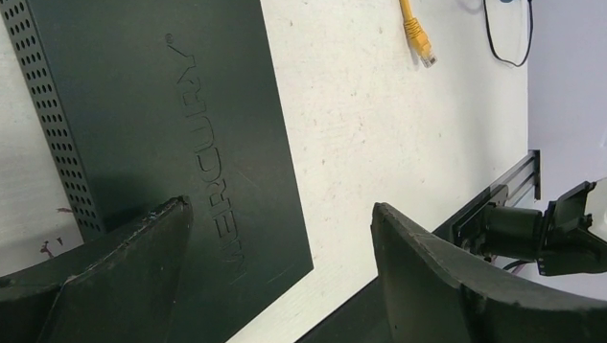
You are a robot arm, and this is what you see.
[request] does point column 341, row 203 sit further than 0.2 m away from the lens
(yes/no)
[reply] yes
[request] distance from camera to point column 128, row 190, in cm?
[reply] ~14.7 cm
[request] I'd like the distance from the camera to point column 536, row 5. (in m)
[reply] ~0.691 m
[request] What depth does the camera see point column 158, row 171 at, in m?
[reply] ~0.156 m
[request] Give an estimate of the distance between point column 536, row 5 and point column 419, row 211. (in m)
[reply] ~0.515 m
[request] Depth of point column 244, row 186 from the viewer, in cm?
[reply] ~19.0 cm
